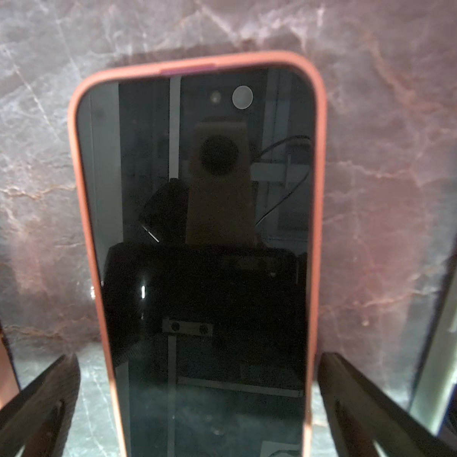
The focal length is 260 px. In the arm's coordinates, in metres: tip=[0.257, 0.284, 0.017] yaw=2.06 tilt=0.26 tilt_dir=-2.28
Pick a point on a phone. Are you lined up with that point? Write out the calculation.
Phone: at (198, 137)
Spot straight below the gripper: (196, 370)
Error right in the image: about 0.000 m
Error up in the image: about 0.077 m
Image right, in the arm's axes = (cos(yaw), sin(yaw)) = (cos(2.06), sin(2.06)) = (-0.470, 0.883)
Image up, in the arm's axes = (-sin(yaw), cos(yaw)) = (-0.883, -0.470)
Move = error right * image right + error up * image up = 0.000 * (-0.470, 0.883) + 0.077 * (-0.883, -0.470) = (-0.068, -0.036) m
Goal = tip + move = (0.257, 0.284) + (-0.068, -0.036) = (0.189, 0.248) m
Length of the move = sqrt((-0.068)^2 + (-0.036)^2) = 0.077 m
Lined up (within 0.02 m)? 0.077 >= 0.02, so no
